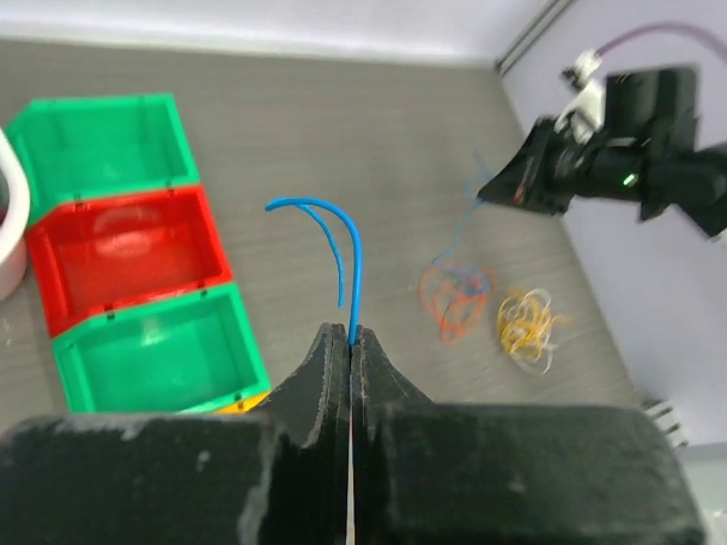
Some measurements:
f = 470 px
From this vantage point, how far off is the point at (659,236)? About 31 inches.
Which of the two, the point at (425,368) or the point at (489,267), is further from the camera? The point at (489,267).
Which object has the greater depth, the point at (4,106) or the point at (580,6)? The point at (580,6).
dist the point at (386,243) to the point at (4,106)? About 20 inches.
